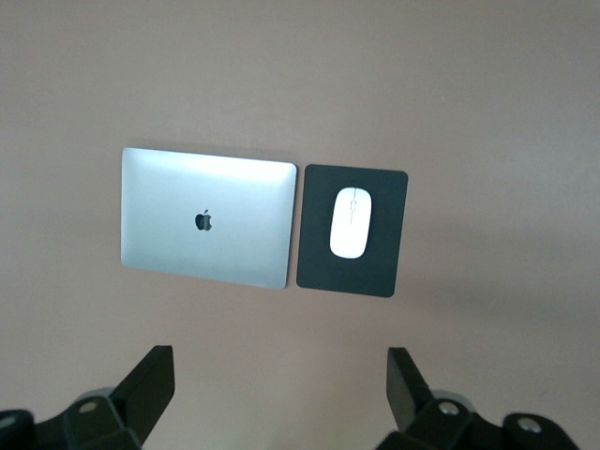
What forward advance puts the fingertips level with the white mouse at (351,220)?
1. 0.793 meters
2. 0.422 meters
2. 0.422 meters
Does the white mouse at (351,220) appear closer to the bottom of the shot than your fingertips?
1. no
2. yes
1. no
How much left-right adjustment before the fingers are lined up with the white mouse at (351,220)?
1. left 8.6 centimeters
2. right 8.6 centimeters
2. right 8.6 centimeters
